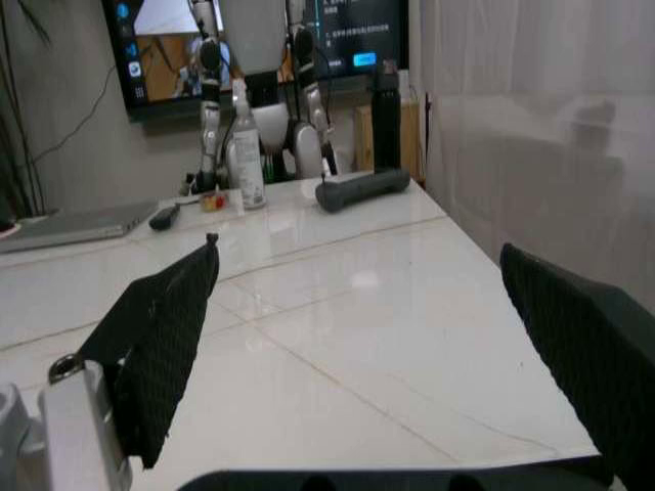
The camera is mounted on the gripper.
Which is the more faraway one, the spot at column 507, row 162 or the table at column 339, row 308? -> spot at column 507, row 162
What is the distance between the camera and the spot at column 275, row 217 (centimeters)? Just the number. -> 70.4
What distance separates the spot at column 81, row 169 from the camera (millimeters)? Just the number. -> 2466
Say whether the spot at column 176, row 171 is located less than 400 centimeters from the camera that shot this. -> yes
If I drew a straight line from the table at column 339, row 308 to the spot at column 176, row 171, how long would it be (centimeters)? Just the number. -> 244.1
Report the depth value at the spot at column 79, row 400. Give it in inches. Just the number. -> 2.4
